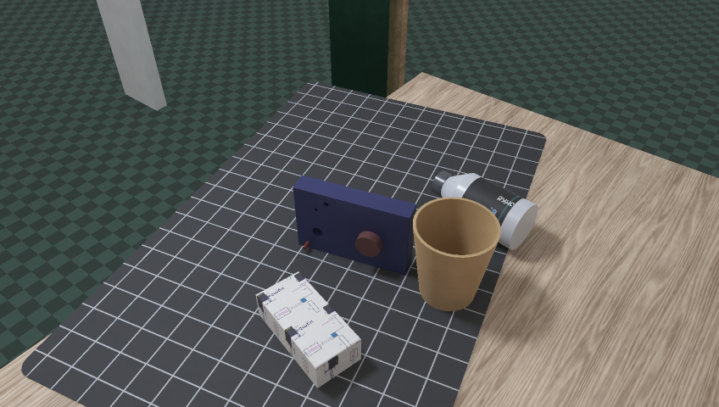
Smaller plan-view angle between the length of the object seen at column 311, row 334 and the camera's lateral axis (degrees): 52
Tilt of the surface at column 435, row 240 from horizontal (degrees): 82
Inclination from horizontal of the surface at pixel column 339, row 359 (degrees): 90
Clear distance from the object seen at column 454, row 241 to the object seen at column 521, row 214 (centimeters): 4.6
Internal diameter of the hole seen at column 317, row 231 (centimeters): 1.2
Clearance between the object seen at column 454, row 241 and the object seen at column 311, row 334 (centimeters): 9.1
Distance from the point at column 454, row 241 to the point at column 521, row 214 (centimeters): 7.9
